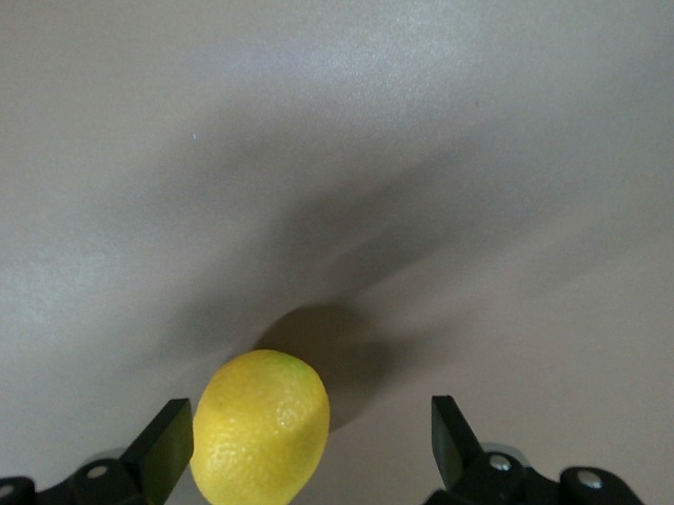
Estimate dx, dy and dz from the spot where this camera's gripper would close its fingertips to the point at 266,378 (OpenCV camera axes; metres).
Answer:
(-0.021, -0.005, 0.014)

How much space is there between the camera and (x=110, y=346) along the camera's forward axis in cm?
22.6

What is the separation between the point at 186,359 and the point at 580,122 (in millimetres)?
232

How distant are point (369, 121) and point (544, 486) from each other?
5.92 inches

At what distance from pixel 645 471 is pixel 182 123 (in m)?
0.32

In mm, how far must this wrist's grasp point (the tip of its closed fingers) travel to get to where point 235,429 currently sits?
35

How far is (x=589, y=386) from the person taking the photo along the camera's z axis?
22.5 centimetres

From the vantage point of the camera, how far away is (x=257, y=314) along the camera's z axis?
0.22 meters

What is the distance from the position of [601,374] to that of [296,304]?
172mm

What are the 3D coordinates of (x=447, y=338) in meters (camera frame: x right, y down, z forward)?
(0.058, 0.045, 0.218)

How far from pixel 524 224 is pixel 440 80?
3.13 inches

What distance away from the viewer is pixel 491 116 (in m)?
0.18

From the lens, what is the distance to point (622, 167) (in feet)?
0.62

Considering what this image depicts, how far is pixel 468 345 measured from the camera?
0.22m

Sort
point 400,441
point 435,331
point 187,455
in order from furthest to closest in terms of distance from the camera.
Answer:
point 400,441 > point 435,331 > point 187,455

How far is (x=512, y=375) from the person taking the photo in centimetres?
22.4

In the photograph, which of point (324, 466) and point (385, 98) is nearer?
point (385, 98)

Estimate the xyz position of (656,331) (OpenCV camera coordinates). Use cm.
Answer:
(16.8, 4.1, 21.4)

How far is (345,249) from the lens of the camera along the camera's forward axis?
205 mm

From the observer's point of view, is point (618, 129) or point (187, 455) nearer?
point (187, 455)

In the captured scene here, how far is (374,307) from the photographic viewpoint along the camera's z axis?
0.21 metres

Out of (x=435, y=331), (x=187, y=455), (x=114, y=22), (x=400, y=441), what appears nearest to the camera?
(x=187, y=455)

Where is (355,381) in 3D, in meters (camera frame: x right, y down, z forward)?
(0.009, 0.072, 0.229)

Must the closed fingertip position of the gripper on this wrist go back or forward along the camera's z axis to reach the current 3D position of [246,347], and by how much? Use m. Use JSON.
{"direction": "forward", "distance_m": 0.060}

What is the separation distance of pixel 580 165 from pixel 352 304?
128mm

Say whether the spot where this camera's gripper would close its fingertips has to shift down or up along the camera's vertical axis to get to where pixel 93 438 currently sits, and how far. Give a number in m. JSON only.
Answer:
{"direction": "down", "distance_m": 0.053}
